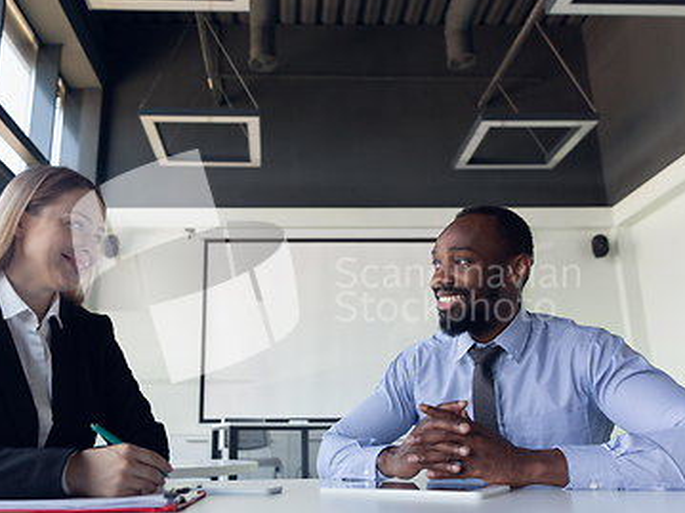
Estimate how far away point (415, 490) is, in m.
1.177
